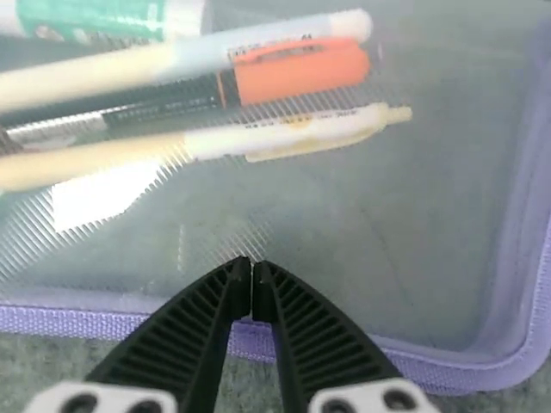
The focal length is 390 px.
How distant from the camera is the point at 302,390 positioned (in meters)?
0.079

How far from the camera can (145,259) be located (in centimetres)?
14.6

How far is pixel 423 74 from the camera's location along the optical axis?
0.542 ft

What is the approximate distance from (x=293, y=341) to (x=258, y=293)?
2.7 cm

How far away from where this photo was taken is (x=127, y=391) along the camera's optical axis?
0.074m

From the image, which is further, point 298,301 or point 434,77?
point 434,77

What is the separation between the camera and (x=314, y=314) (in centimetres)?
10.2

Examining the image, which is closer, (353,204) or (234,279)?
(234,279)

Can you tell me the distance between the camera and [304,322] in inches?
3.91

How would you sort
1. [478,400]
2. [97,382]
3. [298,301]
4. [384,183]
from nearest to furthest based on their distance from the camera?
[97,382]
[298,301]
[478,400]
[384,183]

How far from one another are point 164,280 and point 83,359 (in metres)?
0.036

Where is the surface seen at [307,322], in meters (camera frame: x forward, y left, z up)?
(0.100, -0.006, -0.030)

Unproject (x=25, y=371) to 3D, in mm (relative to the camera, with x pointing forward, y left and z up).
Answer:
(132, 88, -56)

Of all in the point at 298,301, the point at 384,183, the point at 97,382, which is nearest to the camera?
the point at 97,382

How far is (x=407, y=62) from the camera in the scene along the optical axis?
0.543ft

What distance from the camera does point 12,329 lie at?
0.133m

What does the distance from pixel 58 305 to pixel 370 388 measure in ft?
0.371

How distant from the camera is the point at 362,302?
0.153 m

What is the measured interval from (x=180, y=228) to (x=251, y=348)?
5.2 cm

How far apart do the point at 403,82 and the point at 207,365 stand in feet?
0.441

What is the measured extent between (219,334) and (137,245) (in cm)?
6.1

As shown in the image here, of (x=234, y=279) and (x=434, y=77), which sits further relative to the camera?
(x=434, y=77)

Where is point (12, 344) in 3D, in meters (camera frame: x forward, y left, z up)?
(0.133, 0.093, -0.047)
